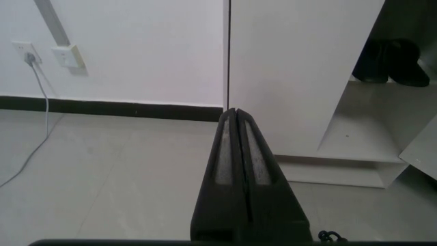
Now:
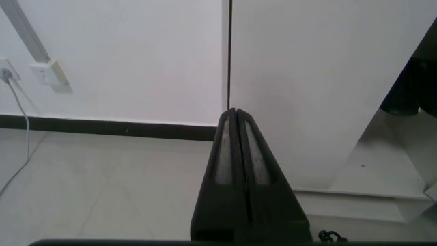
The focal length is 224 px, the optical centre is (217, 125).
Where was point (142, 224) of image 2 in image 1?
[152, 188]
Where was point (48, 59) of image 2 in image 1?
[68, 43]
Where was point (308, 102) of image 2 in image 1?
[294, 69]
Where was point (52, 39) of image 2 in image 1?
[74, 25]
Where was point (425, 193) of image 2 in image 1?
[399, 156]
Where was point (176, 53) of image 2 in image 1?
[183, 37]
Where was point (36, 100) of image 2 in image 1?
[55, 83]
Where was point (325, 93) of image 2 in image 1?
[307, 60]
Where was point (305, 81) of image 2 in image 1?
[290, 49]
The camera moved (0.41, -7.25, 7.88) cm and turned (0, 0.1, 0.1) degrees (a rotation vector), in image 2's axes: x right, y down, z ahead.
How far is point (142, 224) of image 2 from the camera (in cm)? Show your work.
In image 1: (152, 188)
Lens distortion: small
With the camera's turn undone = (152, 188) rotated by (0, -0.1, -0.1) degrees = (152, 188)
Shift in y = 188 - 224 = -36 px
Pixels from centre = 188 - 125 = 63 px
Depth = (focal length * move down - pixels from centre * move ahead) / shift = (224 * (-7.25) - 63 * 7.88) / (-36) = (-1624 - 496.44) / (-36) = -2120.44 / (-36) = 58.9 cm
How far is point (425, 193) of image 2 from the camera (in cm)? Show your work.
In image 1: (399, 156)
Lens distortion: small
With the camera's turn undone = (399, 156) rotated by (0, -0.1, -0.1) degrees = (398, 156)
Shift in y = 156 - 193 = -37 px
Pixels from centre = 156 - 125 = 31 px
Depth = (focal length * move down - pixels from centre * move ahead) / shift = (224 * (-7.25) - 31 * 7.88) / (-37) = (-1624 - 244.28) / (-37) = -1868.28 / (-37) = 50.5 cm
